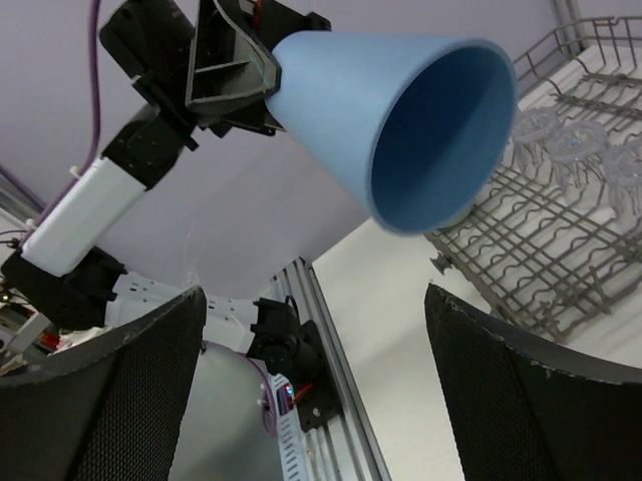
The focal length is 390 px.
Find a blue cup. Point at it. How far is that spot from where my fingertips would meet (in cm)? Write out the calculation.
Where the fingertips would meet: at (314, 296), depth ≈ 14.9 cm
Blue cup: at (404, 115), depth ≈ 22.7 cm
Ahead = object depth − fingertip depth = 22.7 − 14.9 = 7.8 cm
Right of the fingertips ≈ 5.1 cm
Down from the fingertips ≈ -9.4 cm
Distance = √(ahead² + right² + down²) = √(7.8² + 5.1² + (-9.4)²) = 13.2 cm
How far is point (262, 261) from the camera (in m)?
0.89
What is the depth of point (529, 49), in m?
0.74
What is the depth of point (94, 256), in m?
0.49
